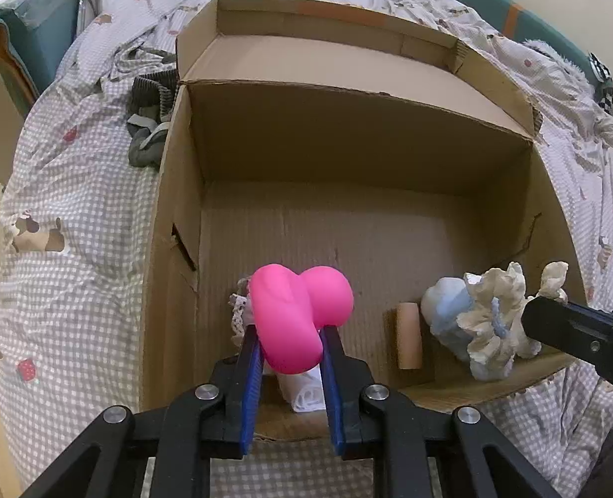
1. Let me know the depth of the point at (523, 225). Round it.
23cm
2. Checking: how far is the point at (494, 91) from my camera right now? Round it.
25cm
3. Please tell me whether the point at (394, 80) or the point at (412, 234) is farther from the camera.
the point at (412, 234)
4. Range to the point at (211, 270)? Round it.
22cm
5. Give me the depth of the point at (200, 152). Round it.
21cm
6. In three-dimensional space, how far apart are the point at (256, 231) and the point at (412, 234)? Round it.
14cm
